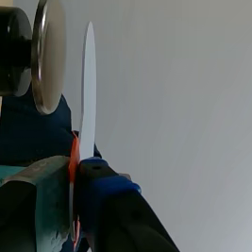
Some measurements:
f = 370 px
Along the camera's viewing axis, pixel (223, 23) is ninety-eight centimetres out.
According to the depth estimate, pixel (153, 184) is one hundred eighteen centimetres from the camera.
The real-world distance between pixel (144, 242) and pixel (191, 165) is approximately one hundred nine centimetres.
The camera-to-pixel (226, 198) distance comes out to one hundred nineteen centimetres.
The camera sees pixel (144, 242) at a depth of eight centimetres.
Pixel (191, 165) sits one hundred fifteen centimetres from the camera.
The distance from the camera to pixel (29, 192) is nine centimetres.
